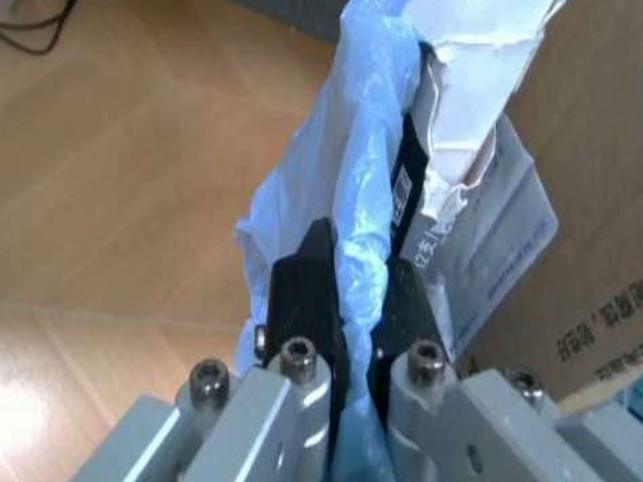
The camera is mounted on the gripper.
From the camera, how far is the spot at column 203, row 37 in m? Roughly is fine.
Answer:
Close to 1.05 meters.
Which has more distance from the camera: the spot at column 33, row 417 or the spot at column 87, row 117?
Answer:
The spot at column 87, row 117 is further away.
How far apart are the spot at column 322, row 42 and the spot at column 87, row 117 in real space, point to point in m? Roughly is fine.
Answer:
Best guess: 0.61 meters.
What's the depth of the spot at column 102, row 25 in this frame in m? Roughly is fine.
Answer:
Around 0.95 meters.
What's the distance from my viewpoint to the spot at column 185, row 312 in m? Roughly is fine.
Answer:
That's 0.88 meters.
